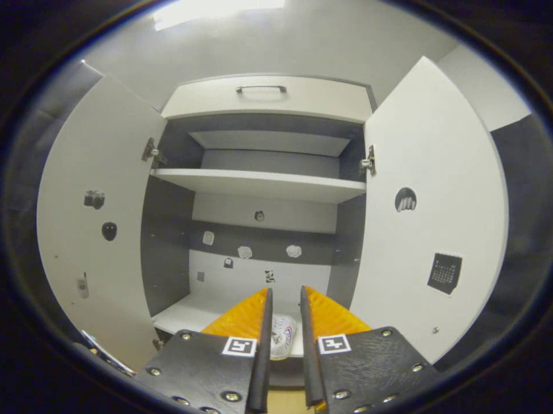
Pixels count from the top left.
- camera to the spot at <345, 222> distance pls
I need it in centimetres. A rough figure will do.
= 47
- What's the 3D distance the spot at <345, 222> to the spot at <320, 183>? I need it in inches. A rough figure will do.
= 8
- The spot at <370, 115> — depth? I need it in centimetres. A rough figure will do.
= 32
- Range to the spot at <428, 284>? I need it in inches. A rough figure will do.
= 5
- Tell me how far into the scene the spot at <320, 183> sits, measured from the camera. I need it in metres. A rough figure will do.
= 0.34
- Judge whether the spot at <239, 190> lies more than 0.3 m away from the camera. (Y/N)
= Y
